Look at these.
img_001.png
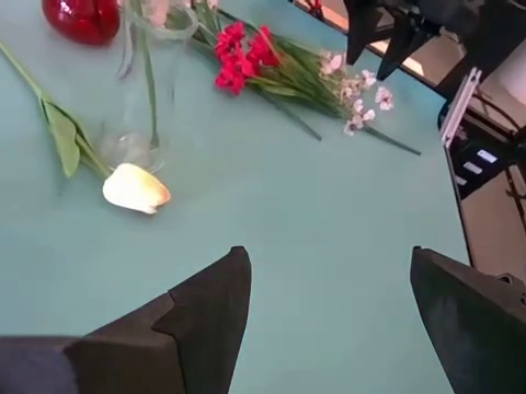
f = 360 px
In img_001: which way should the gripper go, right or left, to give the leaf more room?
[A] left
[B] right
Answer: [B]
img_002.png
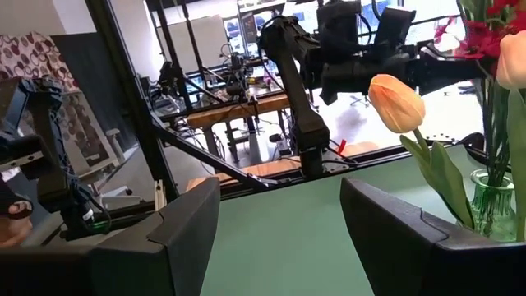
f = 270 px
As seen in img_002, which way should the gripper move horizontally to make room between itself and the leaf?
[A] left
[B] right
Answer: [A]
